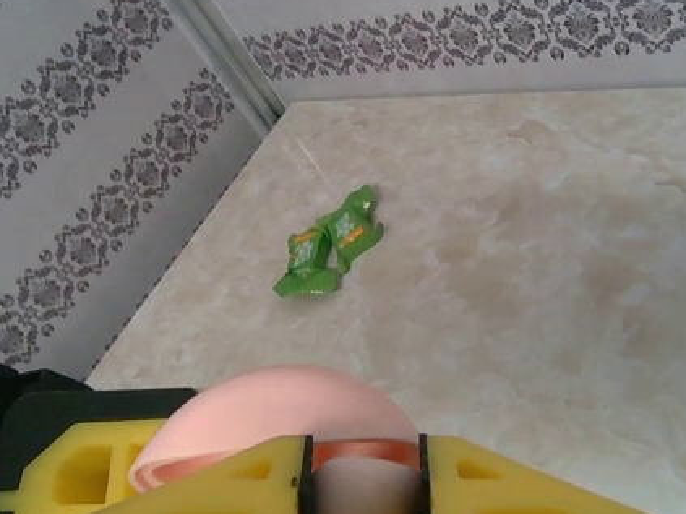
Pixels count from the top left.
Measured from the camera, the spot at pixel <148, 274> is 31.2 inches away.
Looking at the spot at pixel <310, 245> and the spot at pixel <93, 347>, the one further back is the spot at pixel <93, 347>.
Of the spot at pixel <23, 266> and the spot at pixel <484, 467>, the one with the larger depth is the spot at pixel <23, 266>.
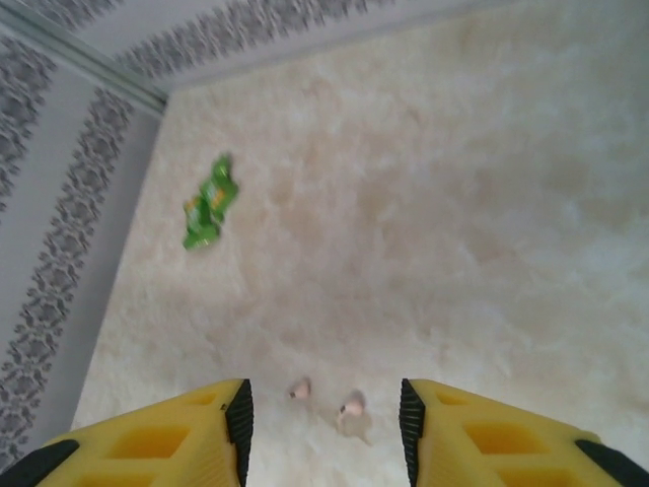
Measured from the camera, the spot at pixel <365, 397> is 14.4 inches away.
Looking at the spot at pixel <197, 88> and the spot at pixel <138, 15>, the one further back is the spot at pixel <197, 88>.
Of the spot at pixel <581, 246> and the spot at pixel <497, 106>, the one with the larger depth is the spot at pixel <497, 106>.
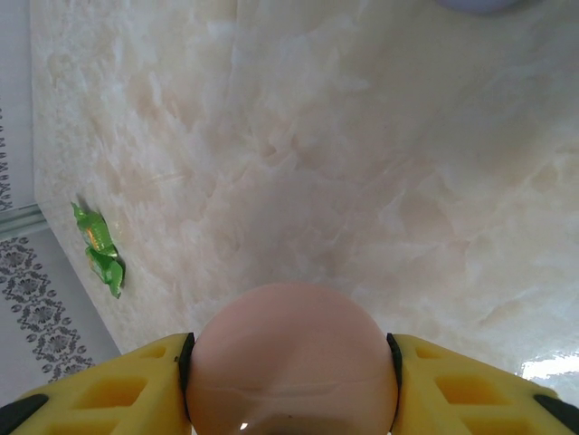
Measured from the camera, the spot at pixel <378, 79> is 6.0 inches away.
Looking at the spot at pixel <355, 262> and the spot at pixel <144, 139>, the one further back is the spot at pixel <144, 139>.
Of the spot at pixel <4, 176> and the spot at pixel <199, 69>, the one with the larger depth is the spot at pixel <4, 176>.
